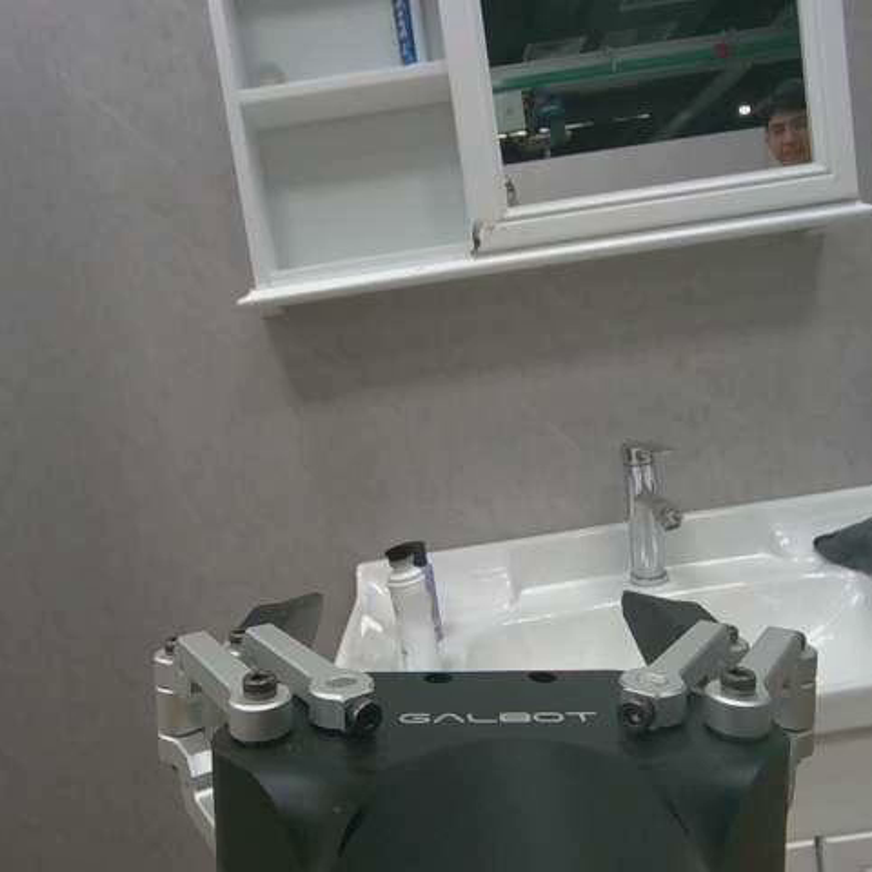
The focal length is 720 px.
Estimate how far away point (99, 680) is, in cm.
104.9
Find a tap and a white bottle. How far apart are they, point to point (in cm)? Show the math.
Tap: pixel (654, 513), depth ≈ 86.3 cm
White bottle: pixel (407, 580), depth ≈ 73.2 cm
Gap in the image plane ≈ 29.8 cm
Depth gap = 86.3 - 73.2 = 13.1 cm
Total distance = √(gap in the image plane² + depth gap²) = √(29.8² + 13.1²) = 32.6 cm
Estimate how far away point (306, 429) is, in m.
1.010
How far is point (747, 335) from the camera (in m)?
1.005
